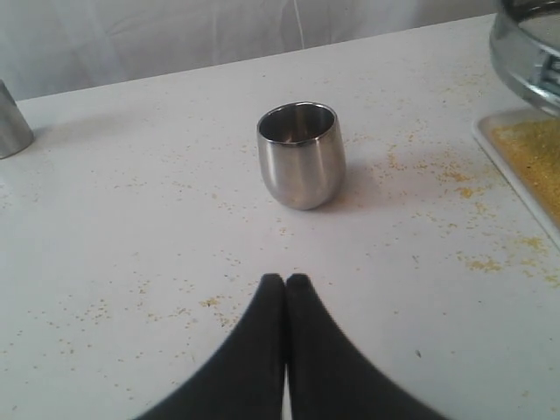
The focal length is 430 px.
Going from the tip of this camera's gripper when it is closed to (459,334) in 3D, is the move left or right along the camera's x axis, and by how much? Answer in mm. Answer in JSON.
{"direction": "right", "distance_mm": 107}

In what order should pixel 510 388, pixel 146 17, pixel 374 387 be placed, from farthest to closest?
pixel 146 17
pixel 510 388
pixel 374 387

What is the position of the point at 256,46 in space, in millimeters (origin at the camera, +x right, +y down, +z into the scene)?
(-38, -250, 750)

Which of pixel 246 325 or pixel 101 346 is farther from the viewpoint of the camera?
pixel 101 346

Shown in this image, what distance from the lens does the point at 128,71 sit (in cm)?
77.6

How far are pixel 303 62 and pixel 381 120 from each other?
0.684 feet

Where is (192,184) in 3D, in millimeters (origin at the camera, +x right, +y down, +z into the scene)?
(-86, -7, 434)

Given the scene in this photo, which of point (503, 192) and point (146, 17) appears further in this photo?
point (146, 17)

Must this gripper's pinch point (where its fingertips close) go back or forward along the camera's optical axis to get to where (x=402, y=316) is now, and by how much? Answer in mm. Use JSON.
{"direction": "forward", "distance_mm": 157}

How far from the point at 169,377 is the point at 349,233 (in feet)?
0.549

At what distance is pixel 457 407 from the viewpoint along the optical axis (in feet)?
0.749

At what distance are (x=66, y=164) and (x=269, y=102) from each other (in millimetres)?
254

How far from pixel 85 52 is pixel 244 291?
626mm

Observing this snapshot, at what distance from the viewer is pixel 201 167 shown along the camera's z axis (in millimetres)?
457

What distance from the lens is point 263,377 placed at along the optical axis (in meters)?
0.070

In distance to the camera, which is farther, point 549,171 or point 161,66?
point 161,66

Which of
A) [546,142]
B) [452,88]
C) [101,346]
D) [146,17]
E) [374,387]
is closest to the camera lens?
[374,387]

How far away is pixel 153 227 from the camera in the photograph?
1.275ft

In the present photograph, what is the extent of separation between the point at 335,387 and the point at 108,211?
39.2 cm

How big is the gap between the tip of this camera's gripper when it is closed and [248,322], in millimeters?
32

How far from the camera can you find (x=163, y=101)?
610 millimetres

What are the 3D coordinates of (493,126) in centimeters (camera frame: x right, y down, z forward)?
(21.1, -6.3, 42.7)

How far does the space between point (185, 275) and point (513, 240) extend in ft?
0.801

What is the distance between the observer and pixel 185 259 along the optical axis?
34.9cm

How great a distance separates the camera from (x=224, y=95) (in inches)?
23.17

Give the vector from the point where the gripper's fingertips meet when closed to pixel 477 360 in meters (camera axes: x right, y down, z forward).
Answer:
(0.111, 0.065, 0.127)

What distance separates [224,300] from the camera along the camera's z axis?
308 mm
